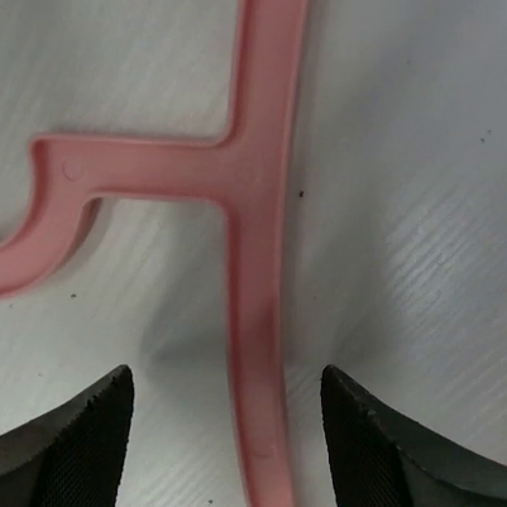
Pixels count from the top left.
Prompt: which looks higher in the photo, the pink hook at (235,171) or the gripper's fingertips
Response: The pink hook at (235,171)

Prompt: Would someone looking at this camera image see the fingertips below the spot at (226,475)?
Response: No

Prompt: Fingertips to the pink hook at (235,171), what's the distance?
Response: About 60 millimeters

